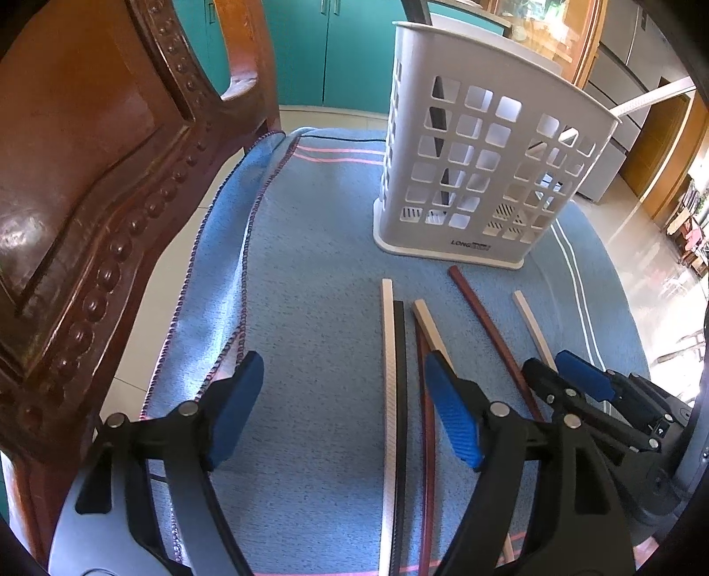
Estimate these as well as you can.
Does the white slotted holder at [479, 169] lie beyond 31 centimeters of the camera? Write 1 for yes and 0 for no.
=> 0
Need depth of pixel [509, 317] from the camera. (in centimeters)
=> It's roughly 17.3 centimeters from the lens.
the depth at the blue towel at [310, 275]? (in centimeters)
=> Somewhere near 17.8 centimeters.
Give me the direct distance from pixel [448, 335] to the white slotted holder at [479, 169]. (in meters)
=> That's roughly 0.105 meters.
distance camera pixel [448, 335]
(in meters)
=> Roughly 0.165 meters from the viewpoint.
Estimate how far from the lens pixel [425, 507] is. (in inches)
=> Pixel [425, 507] sits about 4.1 inches away.
